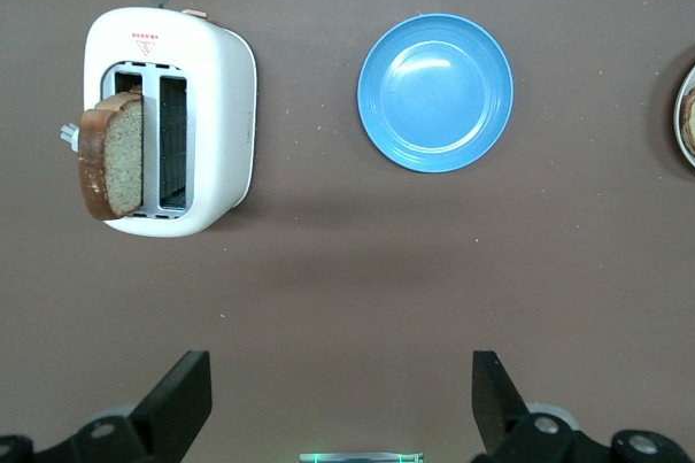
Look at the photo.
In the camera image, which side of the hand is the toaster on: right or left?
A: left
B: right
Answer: A
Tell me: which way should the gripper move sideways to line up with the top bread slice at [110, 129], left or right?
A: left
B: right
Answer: A
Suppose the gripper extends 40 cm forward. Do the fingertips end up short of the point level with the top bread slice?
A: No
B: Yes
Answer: A
